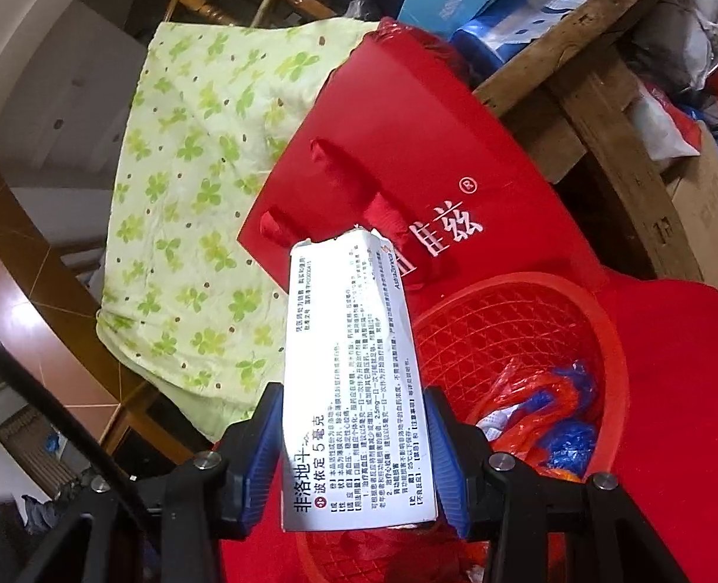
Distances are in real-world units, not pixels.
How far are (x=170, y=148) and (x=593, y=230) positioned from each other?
1275mm

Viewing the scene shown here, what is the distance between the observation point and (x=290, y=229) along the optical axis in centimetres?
38.1

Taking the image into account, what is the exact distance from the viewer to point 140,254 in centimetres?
116.6

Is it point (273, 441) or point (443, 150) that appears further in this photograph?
point (443, 150)

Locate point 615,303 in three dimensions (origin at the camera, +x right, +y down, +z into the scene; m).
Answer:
(0.255, 0.011, 0.293)

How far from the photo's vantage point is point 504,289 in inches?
9.60

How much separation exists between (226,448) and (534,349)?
0.24 meters

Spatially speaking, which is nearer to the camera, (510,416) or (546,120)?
(510,416)

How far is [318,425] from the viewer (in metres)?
0.10

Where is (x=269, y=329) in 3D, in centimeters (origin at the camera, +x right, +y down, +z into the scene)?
(-28.9, 12.4, 113.6)

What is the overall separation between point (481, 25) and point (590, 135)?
19.9cm

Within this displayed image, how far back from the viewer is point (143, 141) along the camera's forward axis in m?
1.09

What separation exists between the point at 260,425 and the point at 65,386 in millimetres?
1517

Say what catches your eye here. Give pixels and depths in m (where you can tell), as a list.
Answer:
- red mesh basket [608,328]
- red cloth [697,411]
- white medicine box [353,381]: 0.111 m
- red paper bag [403,158]: 0.267 m
- green clover-print quilt [190,211]: 1.124 m

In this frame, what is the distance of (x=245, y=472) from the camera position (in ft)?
0.24

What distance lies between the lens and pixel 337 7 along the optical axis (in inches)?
42.07

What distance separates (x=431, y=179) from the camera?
26.8 centimetres

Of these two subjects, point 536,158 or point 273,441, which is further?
point 536,158
